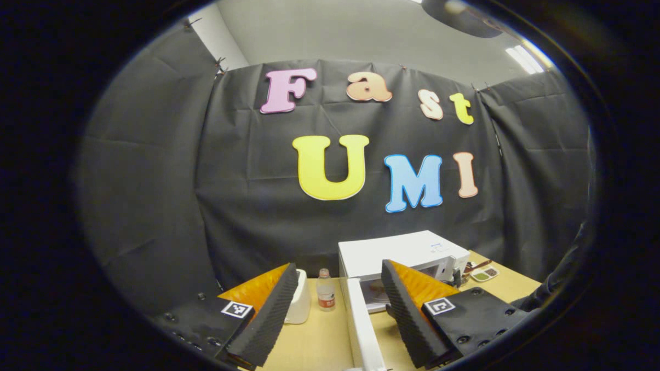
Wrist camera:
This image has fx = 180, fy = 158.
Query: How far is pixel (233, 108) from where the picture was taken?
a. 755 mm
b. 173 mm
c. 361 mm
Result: a. 755 mm
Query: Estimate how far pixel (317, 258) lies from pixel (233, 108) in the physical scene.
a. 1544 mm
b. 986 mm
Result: b. 986 mm
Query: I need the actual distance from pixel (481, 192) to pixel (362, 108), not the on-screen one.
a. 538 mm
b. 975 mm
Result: b. 975 mm
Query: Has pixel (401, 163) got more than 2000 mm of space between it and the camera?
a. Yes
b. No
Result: b. No
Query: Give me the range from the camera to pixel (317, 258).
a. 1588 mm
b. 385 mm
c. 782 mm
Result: c. 782 mm
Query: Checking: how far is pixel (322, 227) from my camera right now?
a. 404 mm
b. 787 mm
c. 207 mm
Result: b. 787 mm
